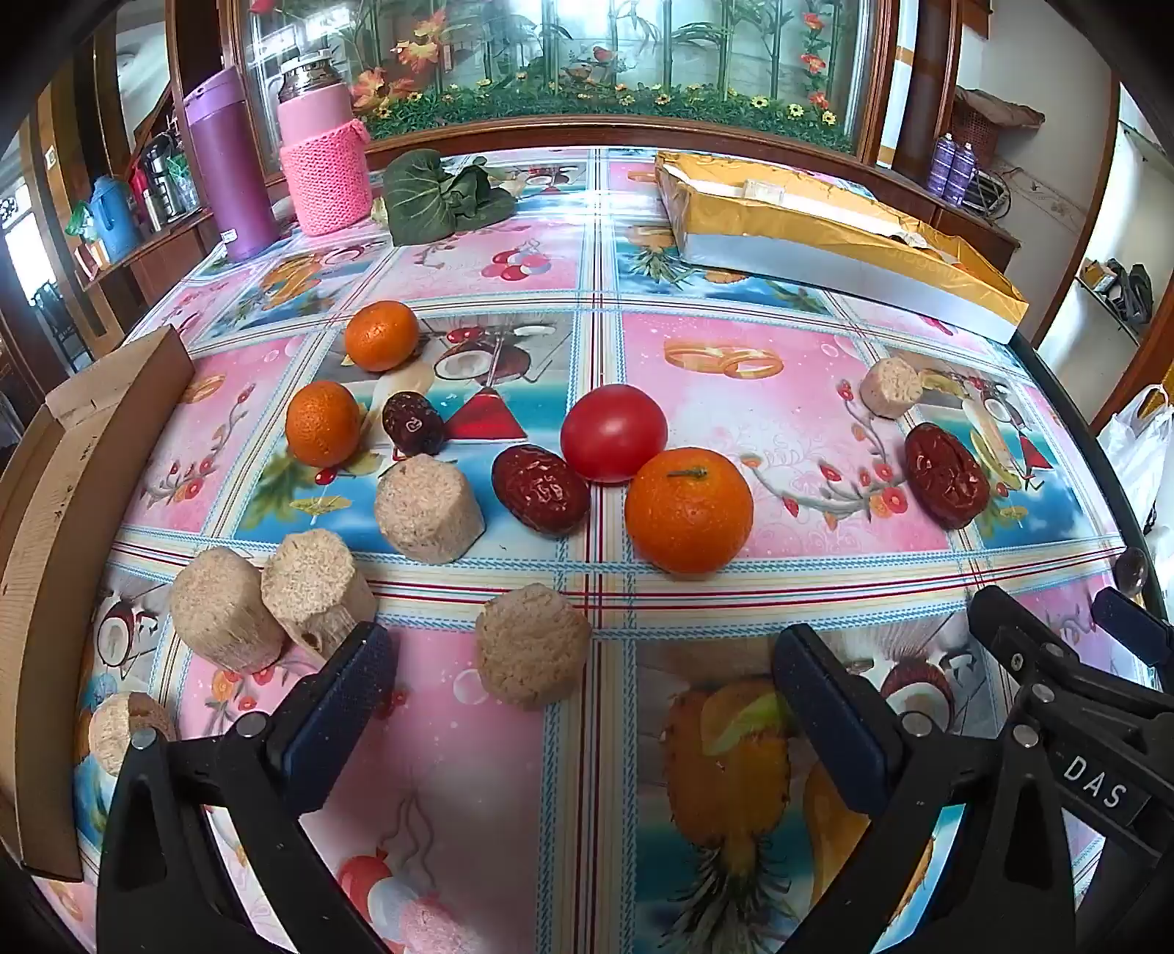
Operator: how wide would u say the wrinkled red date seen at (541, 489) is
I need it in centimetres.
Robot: Around 2.1 centimetres
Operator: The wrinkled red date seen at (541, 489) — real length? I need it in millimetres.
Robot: Around 31 millimetres
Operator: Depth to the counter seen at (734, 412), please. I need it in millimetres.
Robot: Around 164 millimetres
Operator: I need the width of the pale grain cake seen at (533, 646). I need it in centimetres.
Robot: Around 2.6 centimetres
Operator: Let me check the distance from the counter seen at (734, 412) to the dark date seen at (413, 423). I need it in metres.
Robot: Around 0.117 metres
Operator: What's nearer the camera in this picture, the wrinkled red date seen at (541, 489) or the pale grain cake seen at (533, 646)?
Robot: The pale grain cake
